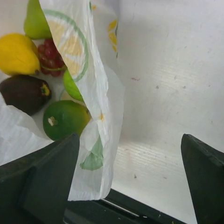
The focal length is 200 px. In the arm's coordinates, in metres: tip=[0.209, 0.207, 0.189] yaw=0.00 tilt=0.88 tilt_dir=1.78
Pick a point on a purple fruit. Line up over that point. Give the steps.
Purple fruit: at (24, 93)
Going straight down, the gripper lands at: (160, 120)
Gap right in the image ≈ -0.215 m
Gap up in the image ≈ 0.045 m
Image right, in the arm's axes = (cos(yaw), sin(yaw)) = (cos(0.00), sin(0.00)) = (1.000, 0.000)
Image up, in the arm's axes = (-sin(yaw), cos(yaw)) = (0.000, 1.000)
Move = gap right × image right + gap up × image up = -0.215 × (1.000, 0.000) + 0.045 × (0.000, 1.000) = (-0.215, 0.045) m
Target = tip + move = (0.209, 0.207) + (-0.215, 0.045) = (-0.006, 0.252) m
Length of the move = √((-0.215)² + 0.045²) = 0.220 m
Lined up before the move (within 0.02 m)? 0.220 ≥ 0.02, so no
